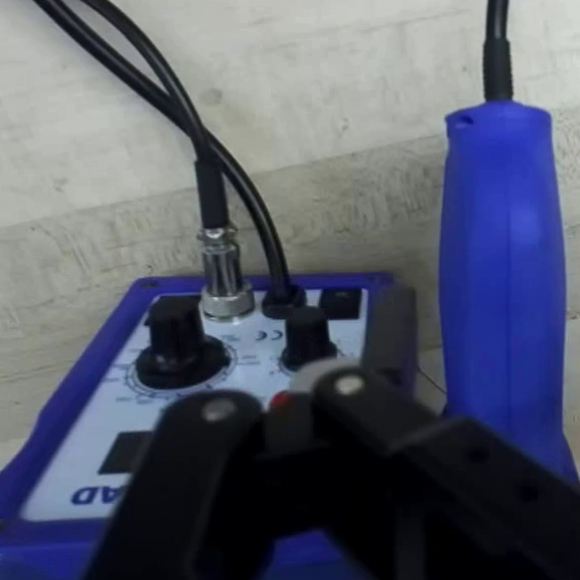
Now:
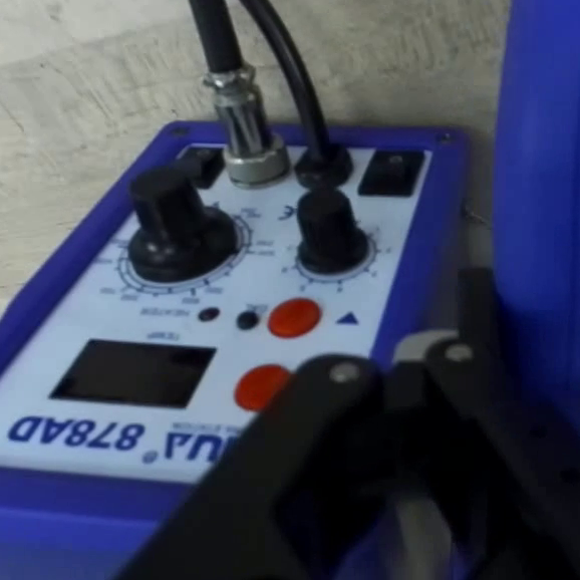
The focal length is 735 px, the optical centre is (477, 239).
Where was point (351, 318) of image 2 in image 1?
hidden
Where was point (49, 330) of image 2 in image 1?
[92, 427]
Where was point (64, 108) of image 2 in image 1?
[43, 266]
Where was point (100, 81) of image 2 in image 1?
[86, 242]
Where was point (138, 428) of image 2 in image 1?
hidden
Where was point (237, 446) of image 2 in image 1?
on the gripper
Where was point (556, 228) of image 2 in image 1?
[514, 311]
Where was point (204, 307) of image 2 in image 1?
hidden
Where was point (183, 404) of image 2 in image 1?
hidden
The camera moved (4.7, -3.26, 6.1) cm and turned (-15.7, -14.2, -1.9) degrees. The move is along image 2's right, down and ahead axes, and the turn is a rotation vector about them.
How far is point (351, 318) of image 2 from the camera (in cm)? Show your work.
Same point in image 1: hidden, so can't triangulate
Estimated depth ≈ 16.8 cm
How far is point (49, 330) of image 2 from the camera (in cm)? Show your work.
Same point in image 1: (92, 427)
Lens distortion: small
Corrected for the turn = (92, 427) rotated by (15.7, 14.2, 1.9) degrees = (307, 205)
Parallax in x = 307 - 49 = 258 px
Pixels from centre = 307 - 477 = -170 px
Depth = (focal length × move right - pixels from centre × move ahead) / parallax = (735 × 4.7 - (-170) × 6.1) / 258 = (3454.5 - (-1037)) / 258 = 4491.5 / 258 = 17.4 cm
